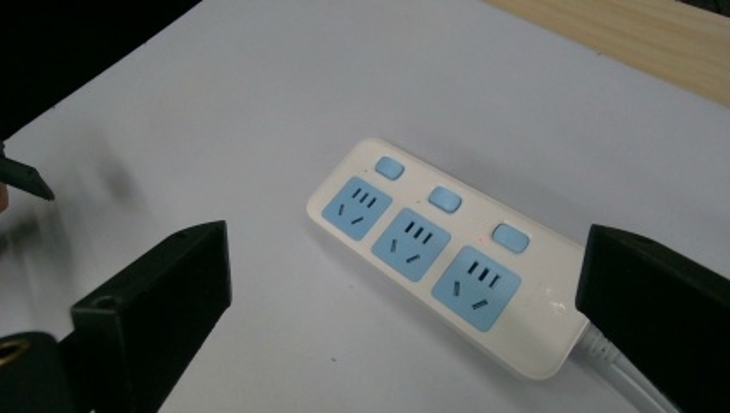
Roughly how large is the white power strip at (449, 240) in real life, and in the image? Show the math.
Physical size ≈ 16.3 cm
Opposite edges: (341, 164), (581, 334)
Size in the image = √((581 − 341)² + (334 − 164)²) = 294 px
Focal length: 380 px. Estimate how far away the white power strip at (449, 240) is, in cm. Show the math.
Depth = focal length × physical size / size in the image = 380 × 16.3 / 294 = 21.1 cm
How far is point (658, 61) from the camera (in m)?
0.279
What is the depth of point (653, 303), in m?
0.073
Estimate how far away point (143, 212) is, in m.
0.319
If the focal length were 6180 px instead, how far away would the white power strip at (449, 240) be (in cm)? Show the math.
Depth = focal length × physical size / size in the image = 6180 × 16.3 / 294 = 342.6 cm
